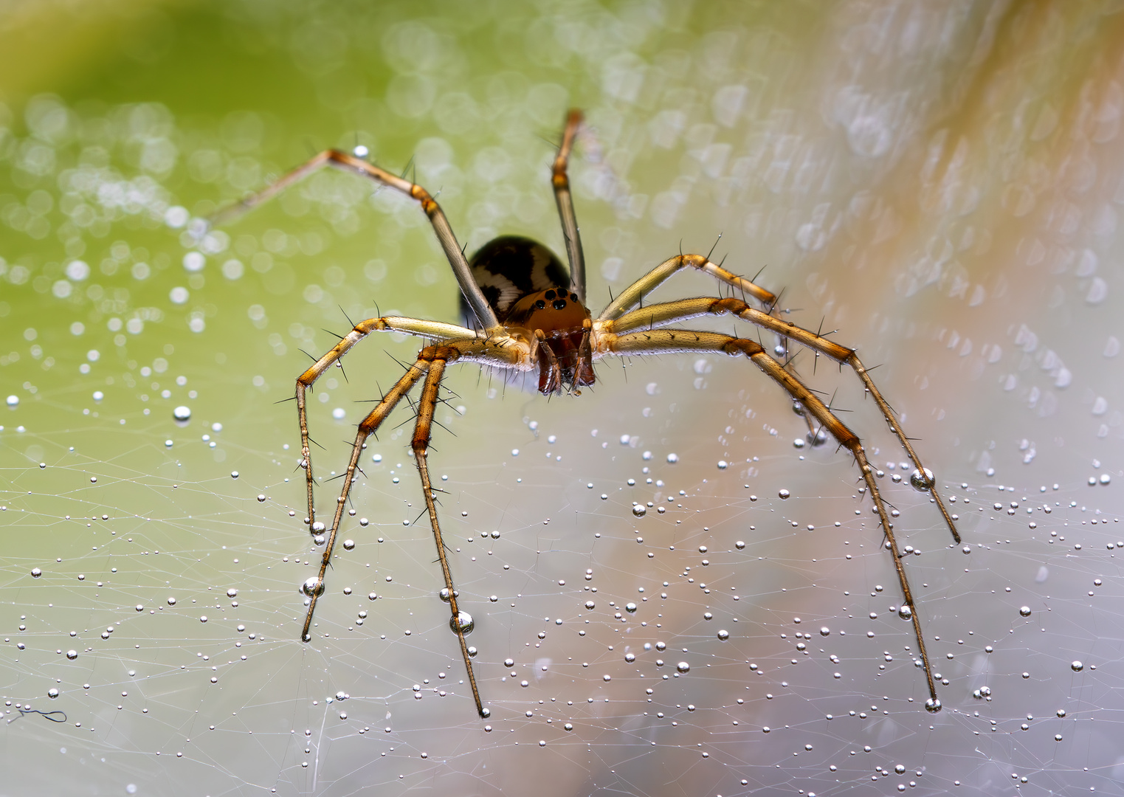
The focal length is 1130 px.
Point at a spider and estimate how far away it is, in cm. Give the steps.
Location: (563, 352)
Edge pixels: (209, 223), (934, 481)
Apparent span = sqrt((934 - 209)**2 + (481 - 223)**2) = 770 px
Actual span ~ 1.9 cm
Distance from the camera = focal length * actual span / apparent span = 1130 * 1.9 / 770 = 2.8 cm
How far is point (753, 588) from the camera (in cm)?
2.6
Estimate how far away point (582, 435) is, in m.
0.03
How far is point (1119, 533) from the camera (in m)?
0.03
